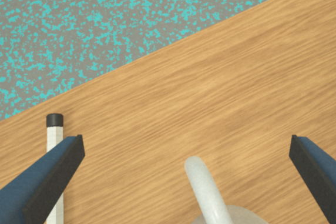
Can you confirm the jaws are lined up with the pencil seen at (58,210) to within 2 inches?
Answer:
no
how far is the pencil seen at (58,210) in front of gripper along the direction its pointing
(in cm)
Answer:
4.7 centimetres
